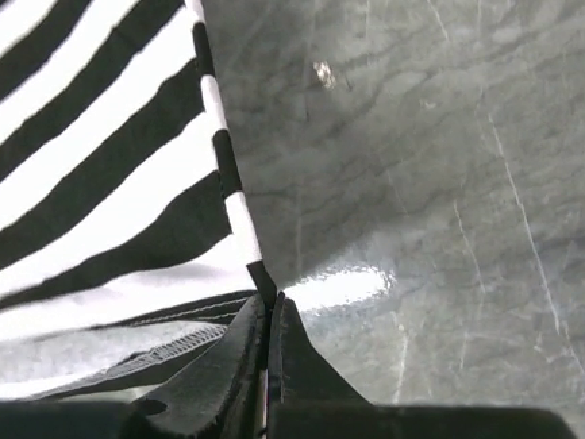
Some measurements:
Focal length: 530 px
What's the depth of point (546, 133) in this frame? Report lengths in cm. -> I'd estimate 19.7 cm.
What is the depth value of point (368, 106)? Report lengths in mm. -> It's 215 mm away.
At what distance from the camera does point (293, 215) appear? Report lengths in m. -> 0.233 m, roughly.
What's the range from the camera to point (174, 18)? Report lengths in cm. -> That's 22.6 cm.
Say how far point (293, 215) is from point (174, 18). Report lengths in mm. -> It's about 97 mm.
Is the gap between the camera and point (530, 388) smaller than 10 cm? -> Nope.
